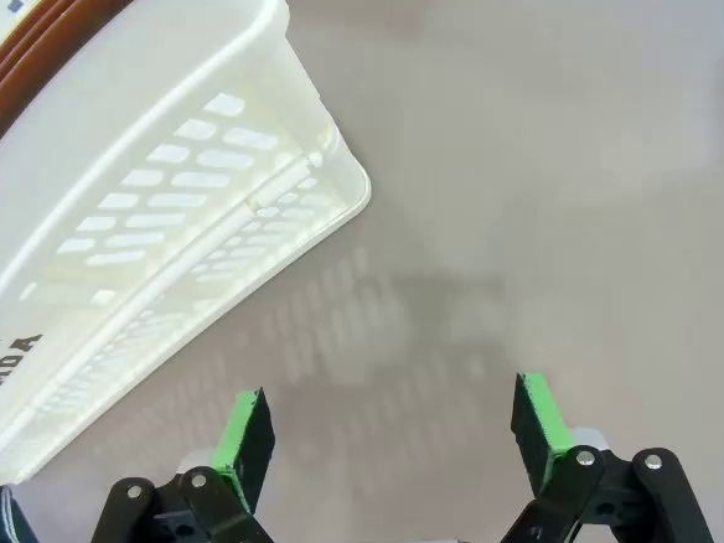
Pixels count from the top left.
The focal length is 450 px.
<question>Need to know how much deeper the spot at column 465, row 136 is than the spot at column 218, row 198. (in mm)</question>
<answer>103</answer>
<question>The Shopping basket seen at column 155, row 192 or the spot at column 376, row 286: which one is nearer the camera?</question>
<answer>Shopping basket seen at column 155, row 192</answer>
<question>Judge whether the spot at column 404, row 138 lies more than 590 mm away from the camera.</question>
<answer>nope</answer>
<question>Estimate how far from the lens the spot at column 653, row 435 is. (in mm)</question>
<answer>215</answer>
